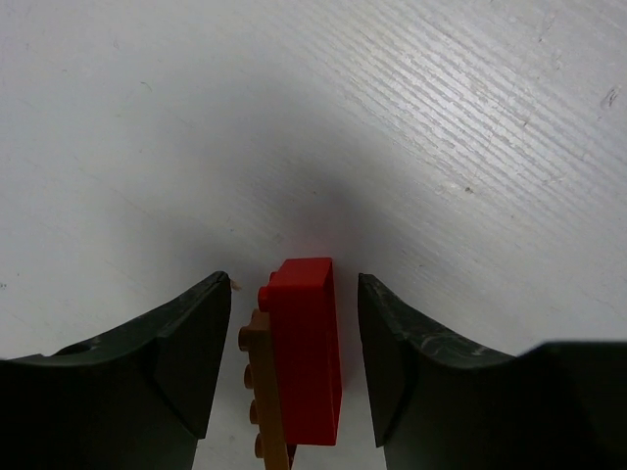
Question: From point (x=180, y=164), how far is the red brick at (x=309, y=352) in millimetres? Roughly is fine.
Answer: 90mm.

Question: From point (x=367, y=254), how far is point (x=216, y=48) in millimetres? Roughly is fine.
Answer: 97mm.

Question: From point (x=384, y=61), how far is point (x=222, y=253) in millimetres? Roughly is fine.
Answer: 97mm.

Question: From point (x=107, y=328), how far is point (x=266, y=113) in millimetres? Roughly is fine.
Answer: 127mm.

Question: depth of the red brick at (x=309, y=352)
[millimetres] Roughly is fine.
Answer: 132mm.

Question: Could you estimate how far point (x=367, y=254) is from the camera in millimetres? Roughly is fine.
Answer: 153mm.

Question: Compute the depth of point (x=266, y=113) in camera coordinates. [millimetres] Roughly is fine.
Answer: 146mm.

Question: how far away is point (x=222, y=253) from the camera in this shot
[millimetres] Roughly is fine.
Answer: 163mm.

